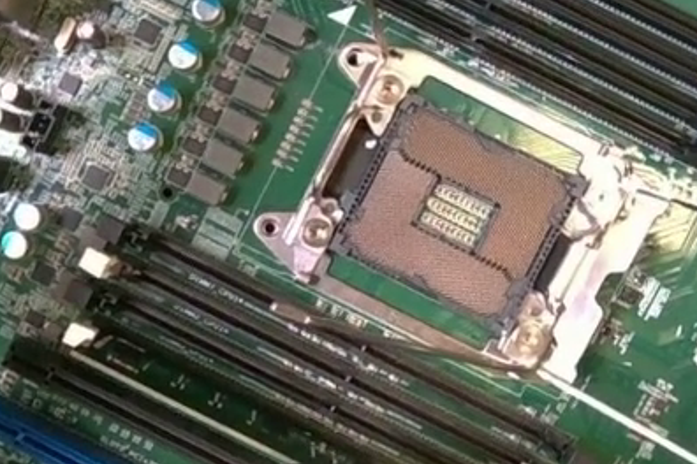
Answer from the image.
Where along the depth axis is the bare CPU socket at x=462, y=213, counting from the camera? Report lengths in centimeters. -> Roughly 20.6 centimeters.
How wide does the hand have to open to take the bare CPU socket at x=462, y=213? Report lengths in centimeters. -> Roughly 5.8 centimeters.
